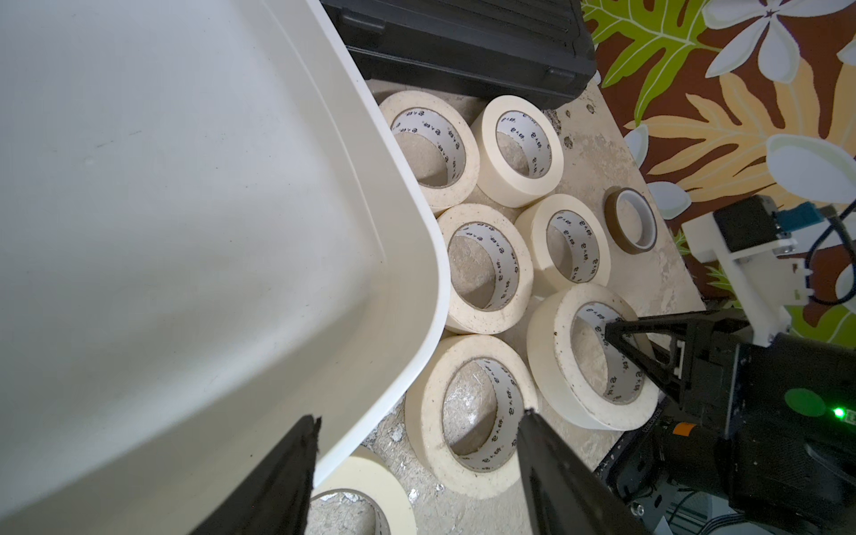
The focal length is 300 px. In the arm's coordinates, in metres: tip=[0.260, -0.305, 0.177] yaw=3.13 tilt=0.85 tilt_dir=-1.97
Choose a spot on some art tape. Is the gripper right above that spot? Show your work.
Art tape: pixel (481, 322)
Spot straight below the gripper: (368, 403)
Offset right in the image ≈ 0.110 m
Offset up in the image ≈ 0.052 m
Image right, in the arm's axes = (cos(yaw), sin(yaw)) = (cos(3.13), sin(3.13)) = (-1.000, 0.012)
Image up, in the arm's axes = (-sin(yaw), cos(yaw)) = (-0.012, -1.000)
Move = offset right · image right + offset up · image up = 0.110 · (-1.000, 0.012) + 0.052 · (-0.012, -1.000) = (-0.111, -0.051) m
Goal = tip + move = (0.260, -0.305) + (-0.111, -0.051) = (0.149, -0.356) m
Distance to move = √((-0.111)² + (-0.051)²) = 0.122 m
Lined up (within 0.02 m)? 0.122 ≥ 0.02, so no
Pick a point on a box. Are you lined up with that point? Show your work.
Box: pixel (185, 185)
Spot straight below the gripper: (368, 403)
Offset right in the image ≈ -0.129 m
Offset up in the image ≈ 0.141 m
Image right, in the arm's axes = (cos(yaw), sin(yaw)) = (cos(3.13), sin(3.13)) = (-1.000, 0.012)
Image up, in the arm's axes = (-sin(yaw), cos(yaw)) = (-0.012, -1.000)
Move = offset right · image right + offset up · image up = -0.129 · (-1.000, 0.012) + 0.141 · (-0.012, -1.000) = (0.127, -0.143) m
Goal = tip + move = (0.260, -0.305) + (0.127, -0.143) = (0.387, -0.448) m
Distance to move = √(0.127² + (-0.143)²) = 0.191 m
Lined up (within 0.02 m)? 0.191 ≥ 0.02, so no
